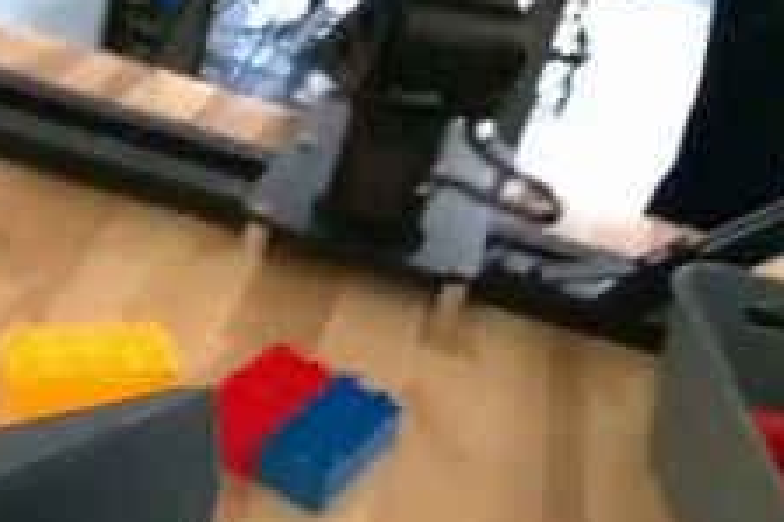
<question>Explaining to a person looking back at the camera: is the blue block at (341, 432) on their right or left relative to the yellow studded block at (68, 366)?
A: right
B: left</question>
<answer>B</answer>
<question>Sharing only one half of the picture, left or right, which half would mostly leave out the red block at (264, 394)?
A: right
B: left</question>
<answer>A</answer>
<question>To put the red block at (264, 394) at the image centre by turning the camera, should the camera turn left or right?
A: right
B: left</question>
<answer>B</answer>
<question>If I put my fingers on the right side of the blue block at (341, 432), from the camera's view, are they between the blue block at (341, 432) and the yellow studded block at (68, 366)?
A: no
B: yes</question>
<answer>A</answer>
